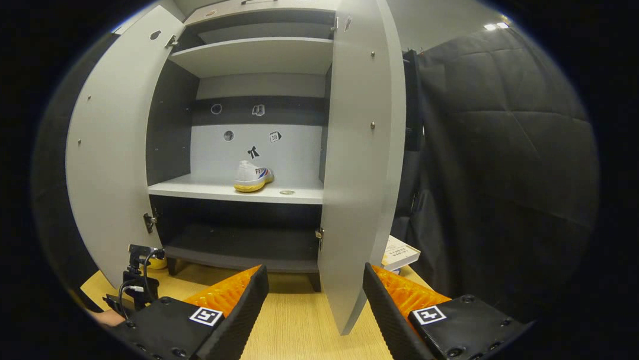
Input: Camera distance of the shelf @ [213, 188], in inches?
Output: It's roughly 15.7 in from the lens.
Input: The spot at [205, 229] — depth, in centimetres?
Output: It's about 52.0 cm away.
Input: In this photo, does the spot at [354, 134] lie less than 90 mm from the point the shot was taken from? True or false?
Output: False
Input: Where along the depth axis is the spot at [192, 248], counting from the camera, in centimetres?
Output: Roughly 39.0 cm.
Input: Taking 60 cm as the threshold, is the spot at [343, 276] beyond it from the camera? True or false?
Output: False
